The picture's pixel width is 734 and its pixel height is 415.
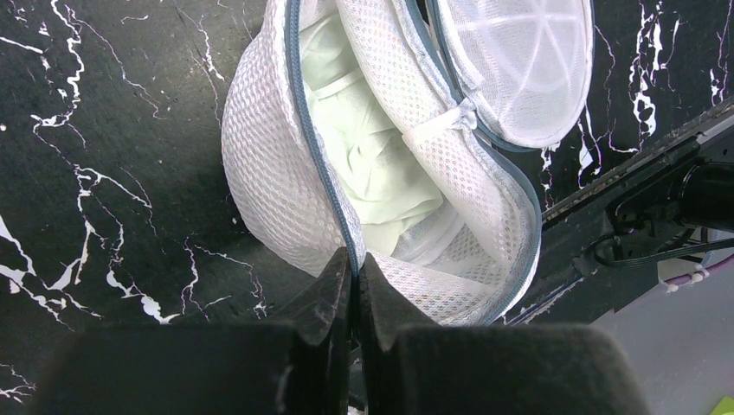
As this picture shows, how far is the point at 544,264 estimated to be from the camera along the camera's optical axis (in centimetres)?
32.4

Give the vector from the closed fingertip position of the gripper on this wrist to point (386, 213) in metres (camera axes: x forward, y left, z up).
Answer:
(0.069, -0.017, 0.017)

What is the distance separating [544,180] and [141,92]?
0.953ft

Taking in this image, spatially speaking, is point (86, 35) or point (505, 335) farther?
point (86, 35)

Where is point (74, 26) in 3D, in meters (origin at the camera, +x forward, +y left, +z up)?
(0.183, 0.141, 0.091)

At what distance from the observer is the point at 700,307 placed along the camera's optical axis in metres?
0.422

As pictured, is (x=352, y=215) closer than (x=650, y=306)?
Yes

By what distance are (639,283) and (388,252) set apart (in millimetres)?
309

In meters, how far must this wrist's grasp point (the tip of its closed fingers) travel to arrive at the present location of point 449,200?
0.076

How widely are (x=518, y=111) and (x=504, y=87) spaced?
0.018 meters

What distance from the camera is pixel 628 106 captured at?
0.320 m

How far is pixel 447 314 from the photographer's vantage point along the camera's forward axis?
6.39 inches

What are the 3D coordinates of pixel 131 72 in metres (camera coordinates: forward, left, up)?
(0.194, 0.120, 0.073)

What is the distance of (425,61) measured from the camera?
0.195m

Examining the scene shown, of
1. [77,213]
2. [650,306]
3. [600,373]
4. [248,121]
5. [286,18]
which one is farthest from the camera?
[650,306]

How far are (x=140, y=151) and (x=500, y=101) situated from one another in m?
0.209

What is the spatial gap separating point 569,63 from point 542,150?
0.072m

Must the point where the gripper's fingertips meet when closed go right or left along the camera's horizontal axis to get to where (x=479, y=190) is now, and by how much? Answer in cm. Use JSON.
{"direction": "right", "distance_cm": 6.4}

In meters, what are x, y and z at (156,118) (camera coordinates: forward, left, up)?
(0.202, 0.111, 0.051)

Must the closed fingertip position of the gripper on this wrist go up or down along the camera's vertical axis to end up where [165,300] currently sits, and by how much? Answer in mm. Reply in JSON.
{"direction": "down", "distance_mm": 35}

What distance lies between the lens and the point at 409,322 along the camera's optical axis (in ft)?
0.256

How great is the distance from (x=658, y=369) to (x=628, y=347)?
0.232ft

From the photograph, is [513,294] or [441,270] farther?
[441,270]

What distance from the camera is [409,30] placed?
0.622ft

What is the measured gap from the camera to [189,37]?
0.200 metres

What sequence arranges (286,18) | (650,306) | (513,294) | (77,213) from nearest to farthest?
1. (286,18)
2. (513,294)
3. (77,213)
4. (650,306)

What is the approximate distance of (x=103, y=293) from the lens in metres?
0.211
